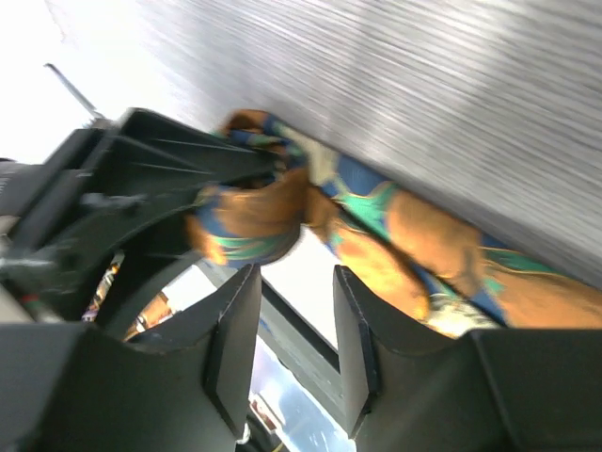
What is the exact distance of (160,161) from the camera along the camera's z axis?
0.184 m

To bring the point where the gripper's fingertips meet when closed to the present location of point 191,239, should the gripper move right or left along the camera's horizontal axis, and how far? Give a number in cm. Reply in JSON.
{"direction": "left", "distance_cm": 5.8}

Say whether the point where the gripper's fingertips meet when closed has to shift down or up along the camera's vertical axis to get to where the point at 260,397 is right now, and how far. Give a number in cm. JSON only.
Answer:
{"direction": "down", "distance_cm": 30.1}

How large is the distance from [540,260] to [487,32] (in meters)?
0.077

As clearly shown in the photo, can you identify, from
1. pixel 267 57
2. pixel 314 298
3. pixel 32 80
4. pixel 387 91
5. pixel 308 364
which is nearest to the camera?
pixel 387 91

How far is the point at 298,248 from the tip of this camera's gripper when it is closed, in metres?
0.112

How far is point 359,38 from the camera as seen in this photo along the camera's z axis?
135 millimetres

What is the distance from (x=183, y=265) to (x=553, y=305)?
174 mm

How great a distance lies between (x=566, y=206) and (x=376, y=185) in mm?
73

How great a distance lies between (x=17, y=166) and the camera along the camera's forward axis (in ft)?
0.573

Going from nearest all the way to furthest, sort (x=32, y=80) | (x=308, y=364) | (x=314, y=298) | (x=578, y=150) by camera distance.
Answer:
(x=578, y=150) < (x=314, y=298) < (x=308, y=364) < (x=32, y=80)

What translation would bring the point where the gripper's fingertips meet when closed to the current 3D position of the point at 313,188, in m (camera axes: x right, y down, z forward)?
(0.009, -0.037, 0.044)

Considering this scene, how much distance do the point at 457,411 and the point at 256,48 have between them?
0.183m

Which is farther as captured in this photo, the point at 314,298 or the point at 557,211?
the point at 314,298

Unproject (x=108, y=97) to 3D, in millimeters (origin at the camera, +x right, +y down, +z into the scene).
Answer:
(-225, -149, 424)

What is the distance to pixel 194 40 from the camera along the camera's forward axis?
22.1 cm

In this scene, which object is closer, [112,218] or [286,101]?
[112,218]

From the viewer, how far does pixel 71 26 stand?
0.392 metres

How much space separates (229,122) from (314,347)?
22.5 centimetres

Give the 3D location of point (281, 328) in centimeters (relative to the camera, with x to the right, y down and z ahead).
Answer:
(-2.1, 10.6, 38.0)

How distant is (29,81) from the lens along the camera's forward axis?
64.6 centimetres

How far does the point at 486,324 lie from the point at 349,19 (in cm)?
13.3

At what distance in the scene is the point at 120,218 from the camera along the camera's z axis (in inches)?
6.17

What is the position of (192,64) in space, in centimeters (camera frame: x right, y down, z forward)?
(-7.2, -10.5, 23.8)

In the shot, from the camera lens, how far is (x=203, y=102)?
0.253 m

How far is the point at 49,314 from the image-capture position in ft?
0.508

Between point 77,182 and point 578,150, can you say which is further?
point 77,182
